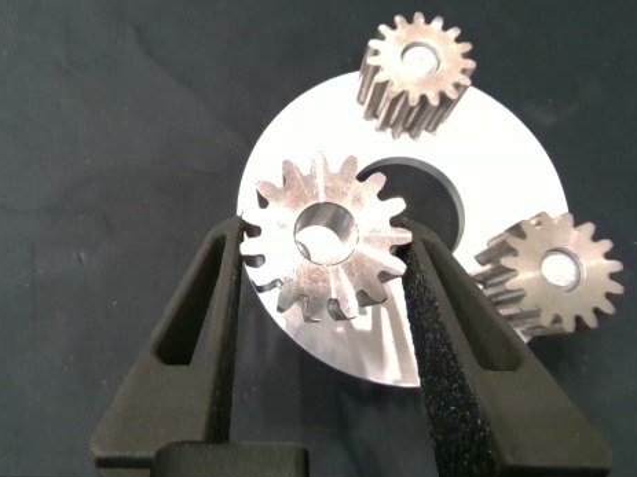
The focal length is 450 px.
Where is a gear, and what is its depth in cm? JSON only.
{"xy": [414, 81], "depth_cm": 17.2}
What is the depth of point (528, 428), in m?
0.067
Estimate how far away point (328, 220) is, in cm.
11.5
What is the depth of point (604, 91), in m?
0.214
